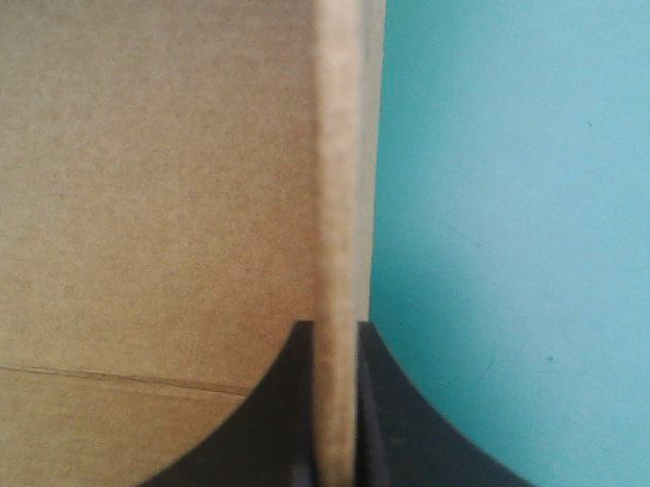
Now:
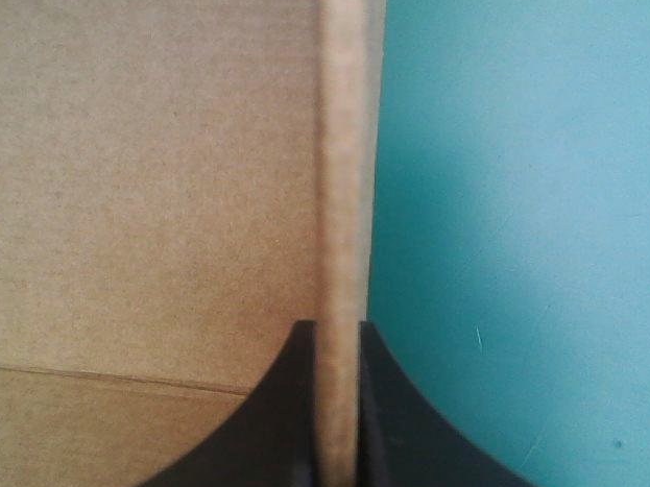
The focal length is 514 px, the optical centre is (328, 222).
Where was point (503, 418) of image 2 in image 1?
[468, 340]
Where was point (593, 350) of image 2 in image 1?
[530, 289]
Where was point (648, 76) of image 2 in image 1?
[563, 109]
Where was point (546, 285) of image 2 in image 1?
[498, 246]
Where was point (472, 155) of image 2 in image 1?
[447, 160]
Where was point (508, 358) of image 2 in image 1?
[472, 297]
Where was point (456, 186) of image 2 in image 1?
[436, 181]
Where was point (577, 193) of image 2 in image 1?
[518, 184]
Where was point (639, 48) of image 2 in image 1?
[557, 91]
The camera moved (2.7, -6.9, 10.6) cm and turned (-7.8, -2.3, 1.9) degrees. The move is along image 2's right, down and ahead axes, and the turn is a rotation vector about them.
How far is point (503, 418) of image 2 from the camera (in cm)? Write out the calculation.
In image 1: (468, 340)
Lens distortion: small
Corrected for the turn = (468, 340) rotated by (7.8, 2.3, -1.9) degrees = (490, 264)
Shift in y = 264 − 418 = -154 px
Pixels from centre = 264 − 222 = 42 px
Depth = (focal length × move down − pixels from centre × move ahead) ÷ shift = (514 × (-6.9) − 42 × 10.6) ÷ (-154) = (-3546.6 − 445.2) ÷ (-154) = -3991.8 ÷ (-154) = 25.9 cm
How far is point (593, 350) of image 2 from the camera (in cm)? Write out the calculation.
In image 1: (530, 289)
Lens distortion: small
Corrected for the turn = (530, 289) rotated by (7.8, 2.3, -1.9) degrees = (554, 212)
Shift in y = 212 − 350 = -138 px
Pixels from centre = 212 − 222 = -10 px
Depth = (focal length × move down − pixels from centre × move ahead) ÷ shift = (514 × (-6.9) − (-10) × 10.6) ÷ (-138) = (-3546.6 − (-106)) ÷ (-138) = -3440.6 ÷ (-138) = 24.9 cm
